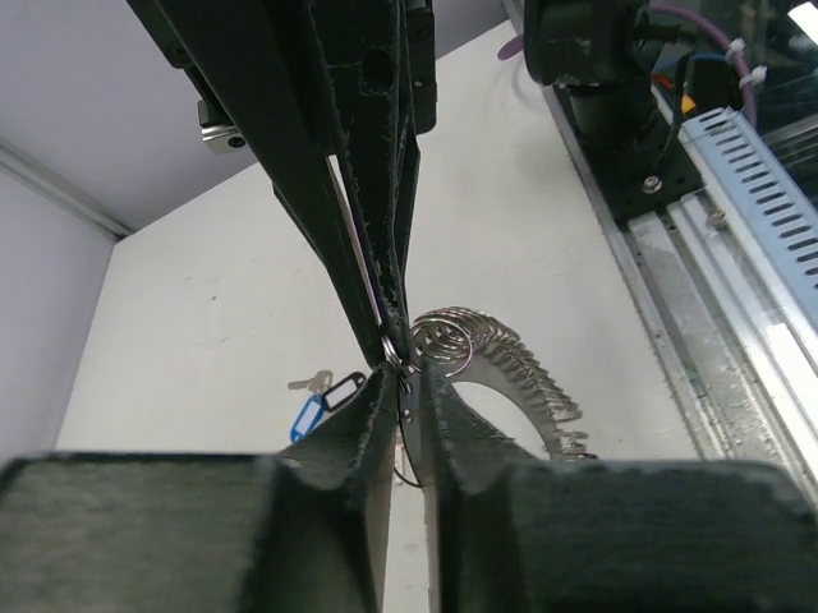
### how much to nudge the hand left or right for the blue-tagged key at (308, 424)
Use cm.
I'd say 1.9 centimetres left.

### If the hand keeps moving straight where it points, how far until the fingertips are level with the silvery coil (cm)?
Approximately 2.4 centimetres.

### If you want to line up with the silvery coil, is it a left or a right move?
Right, no doubt.

